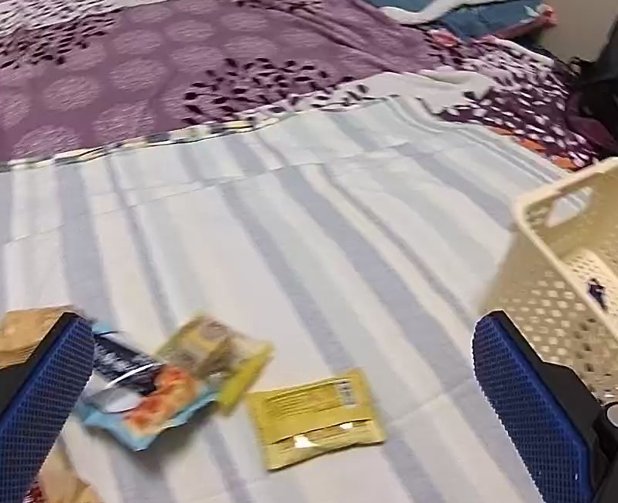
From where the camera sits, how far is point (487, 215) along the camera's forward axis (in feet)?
1.51

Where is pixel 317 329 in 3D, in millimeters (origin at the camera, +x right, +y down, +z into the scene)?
(7, 58, 351)

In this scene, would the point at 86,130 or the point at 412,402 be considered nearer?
the point at 412,402

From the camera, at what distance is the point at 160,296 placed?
35.6 centimetres

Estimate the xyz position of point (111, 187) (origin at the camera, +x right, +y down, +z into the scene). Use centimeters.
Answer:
(-23.0, -7.0, 52.0)

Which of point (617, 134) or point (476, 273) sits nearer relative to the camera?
point (476, 273)

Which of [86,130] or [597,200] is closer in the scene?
[597,200]

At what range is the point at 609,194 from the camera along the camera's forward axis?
380 millimetres

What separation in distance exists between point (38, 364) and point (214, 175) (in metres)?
0.50

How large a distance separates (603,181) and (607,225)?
0.202ft

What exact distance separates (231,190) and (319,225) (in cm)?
9.9

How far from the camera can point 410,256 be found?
412mm

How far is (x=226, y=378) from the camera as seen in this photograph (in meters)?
0.29

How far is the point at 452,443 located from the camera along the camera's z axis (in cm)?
29.4

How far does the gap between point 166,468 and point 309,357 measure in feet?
0.41

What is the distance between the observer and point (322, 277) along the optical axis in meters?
0.39

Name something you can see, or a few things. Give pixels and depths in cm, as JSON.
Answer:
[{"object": "small yellow-wrapped cake", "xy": [211, 351], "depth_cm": 29.7}, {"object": "glossy blue-and-orange packet", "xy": [145, 393], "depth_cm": 26.6}, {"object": "striped bedsheet", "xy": [284, 235], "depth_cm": 42.1}, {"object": "flat yellow sachet", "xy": [315, 416], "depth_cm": 28.9}, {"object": "purple patterned quilt", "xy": [36, 95], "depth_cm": 63.5}]

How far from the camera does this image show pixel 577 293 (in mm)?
258
